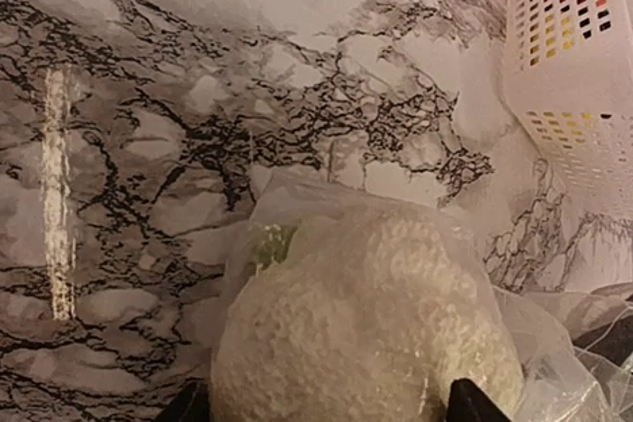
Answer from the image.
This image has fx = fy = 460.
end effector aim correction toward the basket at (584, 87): Right 153 mm, up 31 mm.
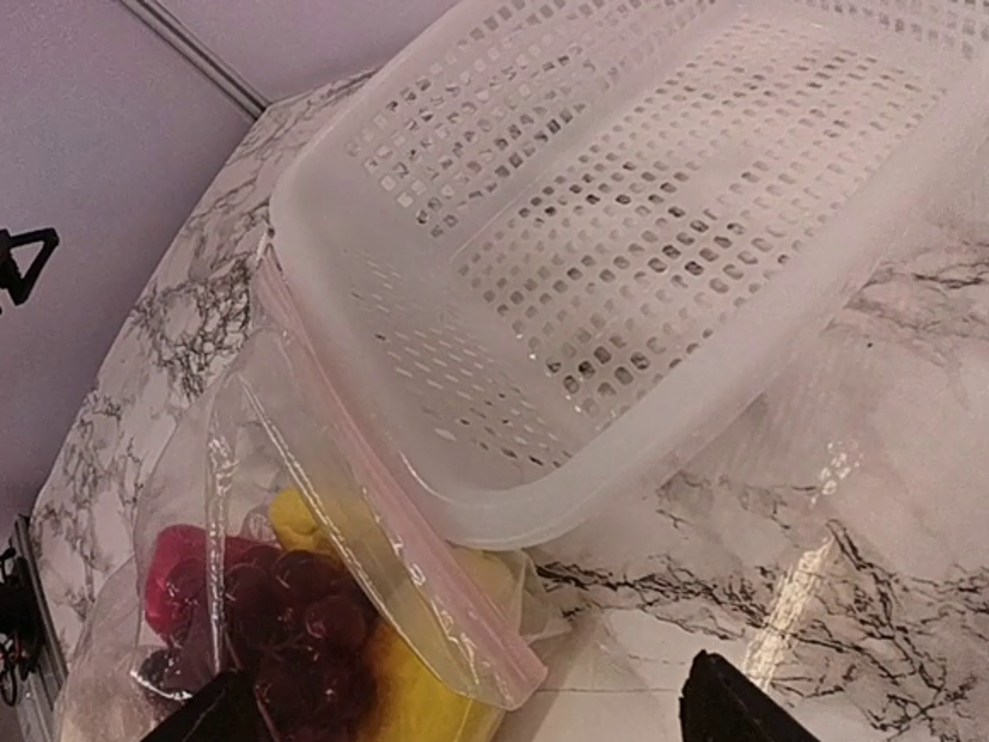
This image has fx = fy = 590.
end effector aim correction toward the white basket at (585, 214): Right 66 mm, up 49 mm.
